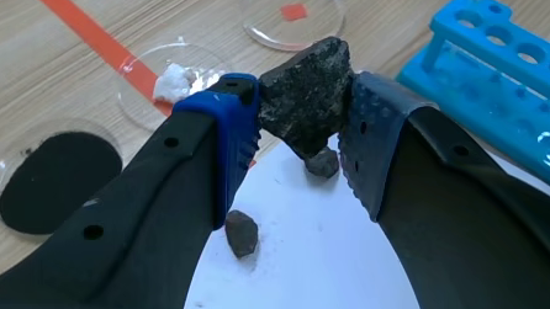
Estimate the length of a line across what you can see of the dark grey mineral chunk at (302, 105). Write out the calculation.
Actual size ≈ 2.7 cm
Edges: (266, 128), (352, 76)
Size in pixels = sqrt((352 - 266)^2 + (128 - 76)^2) = 100 px
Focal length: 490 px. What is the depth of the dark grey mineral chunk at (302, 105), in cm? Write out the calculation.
Depth = focal length * actual size / size in pixels = 490 * 2.7 / 100 = 13.2 cm
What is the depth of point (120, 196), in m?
0.083
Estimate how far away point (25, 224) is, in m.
0.305
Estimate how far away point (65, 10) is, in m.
0.437
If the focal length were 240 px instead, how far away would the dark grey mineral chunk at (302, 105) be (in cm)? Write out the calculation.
Depth = focal length * actual size / size in pixels = 240 * 2.7 / 100 = 6.5 cm
